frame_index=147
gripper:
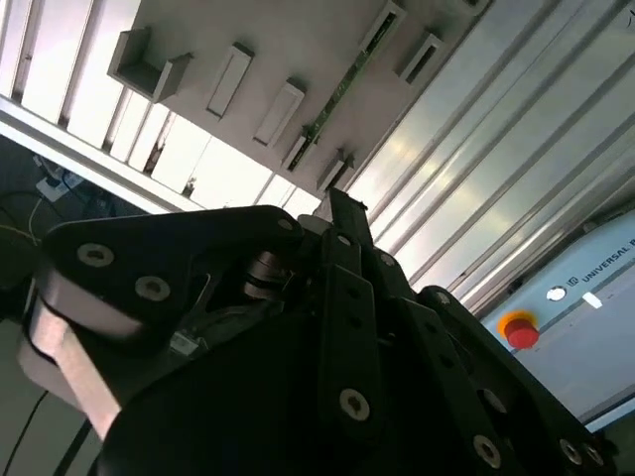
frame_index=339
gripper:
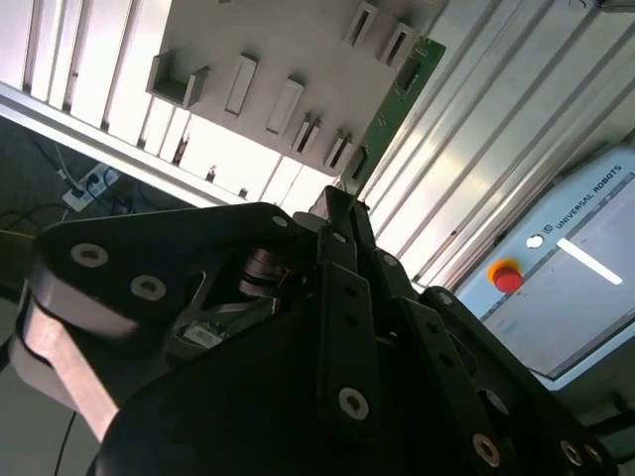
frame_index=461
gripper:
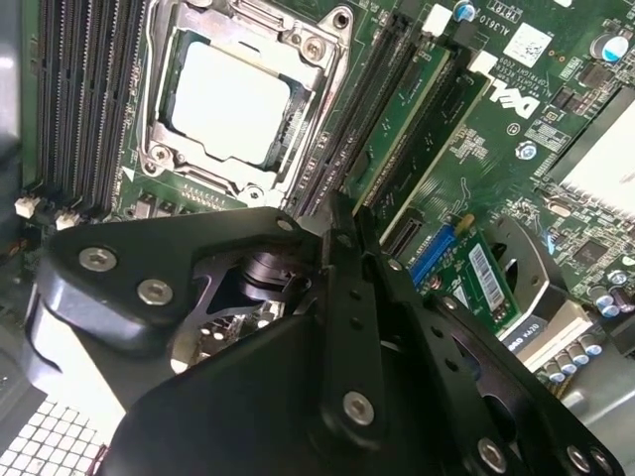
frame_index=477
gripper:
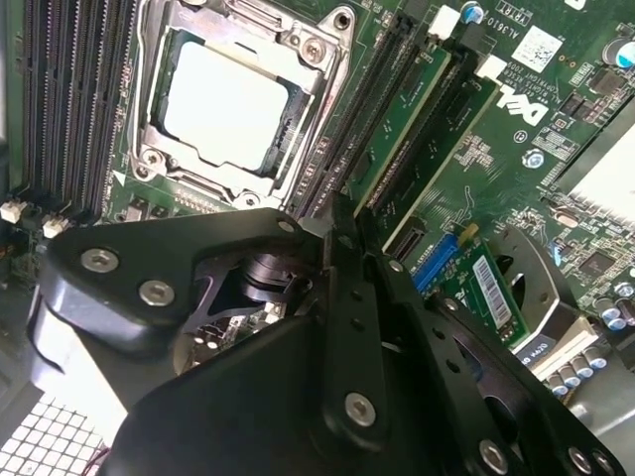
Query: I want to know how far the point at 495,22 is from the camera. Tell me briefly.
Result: It's roughly 13.5 cm from the lens.
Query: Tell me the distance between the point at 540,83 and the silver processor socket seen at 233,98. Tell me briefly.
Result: They're about 11.5 cm apart.
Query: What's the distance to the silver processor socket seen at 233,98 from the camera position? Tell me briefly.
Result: Close to 15.1 cm.
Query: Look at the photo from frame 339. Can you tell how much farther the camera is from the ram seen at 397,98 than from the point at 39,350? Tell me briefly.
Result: It's 9.2 cm farther away.
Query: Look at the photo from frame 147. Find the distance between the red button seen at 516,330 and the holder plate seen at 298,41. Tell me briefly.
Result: Straight line: 32.0 cm.
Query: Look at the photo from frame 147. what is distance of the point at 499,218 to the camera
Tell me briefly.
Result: It's about 36.6 cm away.
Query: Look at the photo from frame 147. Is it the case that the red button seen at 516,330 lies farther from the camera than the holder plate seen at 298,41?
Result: Yes.
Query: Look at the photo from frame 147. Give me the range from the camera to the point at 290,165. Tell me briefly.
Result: It's about 32.2 cm away.
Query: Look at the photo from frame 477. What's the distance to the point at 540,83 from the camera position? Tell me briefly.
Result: About 14.4 cm from the camera.
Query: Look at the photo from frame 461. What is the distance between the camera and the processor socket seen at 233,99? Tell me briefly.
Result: It's about 16.0 cm away.
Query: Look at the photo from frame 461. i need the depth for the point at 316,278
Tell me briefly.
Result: The depth is 10.9 cm.
